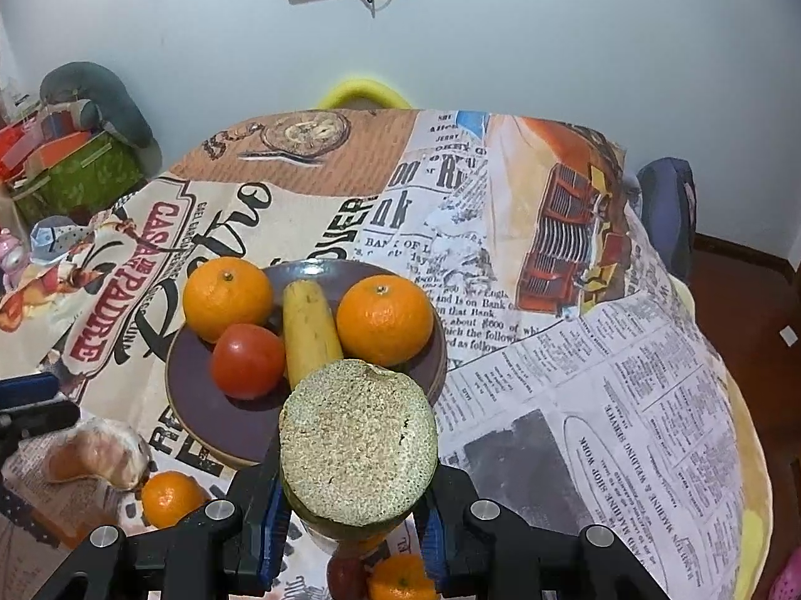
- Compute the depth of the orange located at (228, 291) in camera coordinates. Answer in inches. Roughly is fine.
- Looks like 10 in.
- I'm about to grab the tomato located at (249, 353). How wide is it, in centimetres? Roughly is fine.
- About 5 cm across.
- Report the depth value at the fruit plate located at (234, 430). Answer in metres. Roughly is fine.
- About 0.23 m from the camera.
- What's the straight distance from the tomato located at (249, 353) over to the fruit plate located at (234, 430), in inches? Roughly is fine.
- Approximately 2 in.
